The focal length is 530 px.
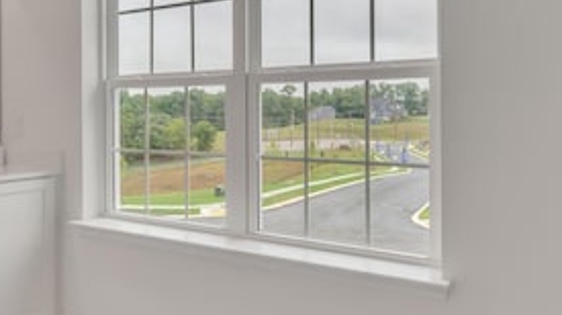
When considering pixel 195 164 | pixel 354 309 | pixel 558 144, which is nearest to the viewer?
pixel 558 144

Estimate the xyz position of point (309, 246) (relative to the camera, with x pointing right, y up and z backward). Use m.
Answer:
(0.12, -0.36, -2.21)

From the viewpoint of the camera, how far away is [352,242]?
2.12 meters

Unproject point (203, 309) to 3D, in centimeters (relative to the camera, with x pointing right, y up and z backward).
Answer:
(-35, -67, -237)

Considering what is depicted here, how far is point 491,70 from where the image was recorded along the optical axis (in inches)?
67.4

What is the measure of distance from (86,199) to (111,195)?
0.42ft

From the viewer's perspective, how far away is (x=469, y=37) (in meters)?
1.74

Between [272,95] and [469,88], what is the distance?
2.79ft

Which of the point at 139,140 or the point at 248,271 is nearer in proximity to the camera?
the point at 248,271

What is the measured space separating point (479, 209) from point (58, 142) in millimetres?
2187

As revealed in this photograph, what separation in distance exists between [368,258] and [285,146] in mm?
584

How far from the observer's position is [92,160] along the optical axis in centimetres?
281

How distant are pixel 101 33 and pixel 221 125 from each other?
940 mm

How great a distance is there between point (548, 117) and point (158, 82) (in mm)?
1755

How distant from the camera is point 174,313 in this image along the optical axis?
2.46 meters

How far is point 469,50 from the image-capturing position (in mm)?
1742

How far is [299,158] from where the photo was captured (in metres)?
2.23

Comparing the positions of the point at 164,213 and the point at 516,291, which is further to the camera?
the point at 164,213

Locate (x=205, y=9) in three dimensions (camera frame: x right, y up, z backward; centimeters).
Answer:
(-36, 70, -244)

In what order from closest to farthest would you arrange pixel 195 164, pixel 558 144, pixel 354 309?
pixel 558 144, pixel 354 309, pixel 195 164

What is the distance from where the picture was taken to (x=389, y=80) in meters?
2.00

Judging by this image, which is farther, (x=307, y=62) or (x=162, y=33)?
(x=162, y=33)

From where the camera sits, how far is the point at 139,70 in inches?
107
